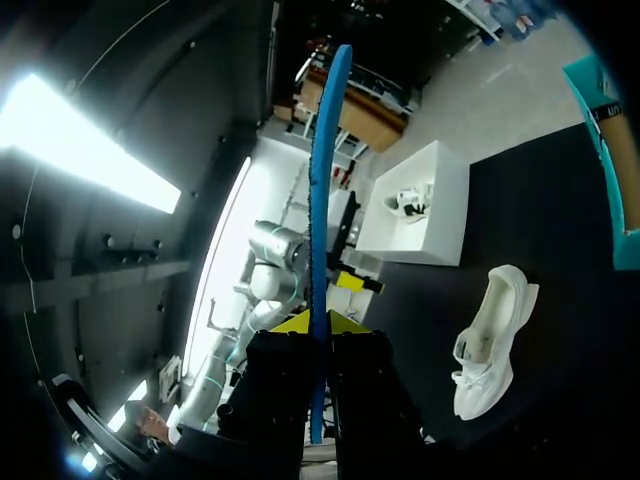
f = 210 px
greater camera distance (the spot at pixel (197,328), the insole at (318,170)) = the spot at pixel (197,328)
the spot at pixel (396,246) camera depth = 0.76 m
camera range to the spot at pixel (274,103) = 4.02 m
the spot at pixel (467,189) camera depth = 0.47 m
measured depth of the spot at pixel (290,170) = 4.74 m
